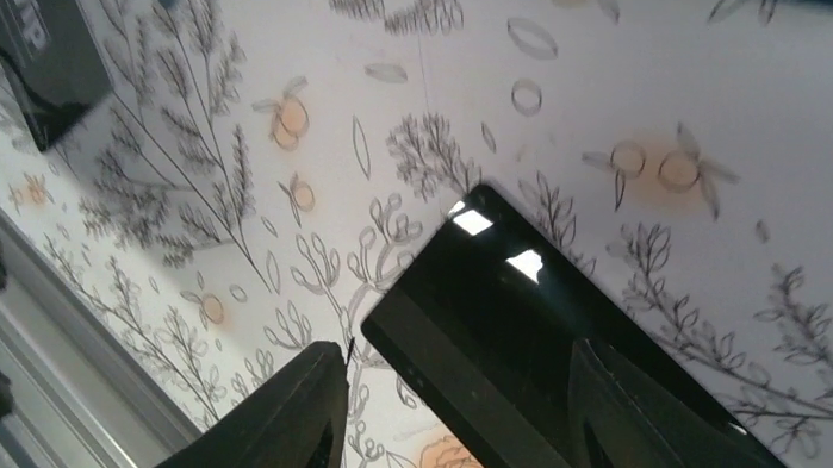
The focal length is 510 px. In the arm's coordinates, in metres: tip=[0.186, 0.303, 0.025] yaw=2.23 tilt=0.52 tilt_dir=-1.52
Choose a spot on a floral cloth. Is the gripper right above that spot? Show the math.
Floral cloth: at (781, 170)
Going straight down, the gripper lands at: (502, 328)
Gap right in the picture ≈ 0.050 m
Gap up in the picture ≈ 0.037 m
Picture right, in the arm's axes = (cos(yaw), sin(yaw)) = (cos(2.23), sin(2.23)) = (-0.612, 0.790)
Picture up, in the arm's axes = (-sin(yaw), cos(yaw)) = (-0.790, -0.612)
Move = gap right × picture right + gap up × picture up = 0.050 × (-0.612, 0.790) + 0.037 × (-0.790, -0.612) = (-0.060, 0.017) m
New position = tip + move = (0.186, 0.303) + (-0.060, 0.017) = (0.126, 0.320) m
Length of the move = √((-0.060)² + 0.017²) = 0.062 m
Lined up (within 0.02 m)? 0.062 ≥ 0.02, so no
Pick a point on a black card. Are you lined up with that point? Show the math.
Black card: at (541, 354)
Going straight down, the gripper lands at: (502, 328)
Gap right in the picture ≈ 0.009 m
Gap up in the picture ≈ -0.005 m
Picture right, in the arm's axes = (cos(yaw), sin(yaw)) = (cos(2.23), sin(2.23)) = (-0.612, 0.790)
Picture up, in the arm's axes = (-sin(yaw), cos(yaw)) = (-0.790, -0.612)
Move = gap right × picture right + gap up × picture up = 0.009 × (-0.612, 0.790) + (-0.005) × (-0.790, -0.612) = (-0.002, 0.010) m
New position = tip + move = (0.186, 0.303) + (-0.002, 0.010) = (0.184, 0.313) m
Length of the move = √((-0.002)² + 0.010²) = 0.010 m
Lined up (within 0.02 m)? 0.010 < 0.02, so yes
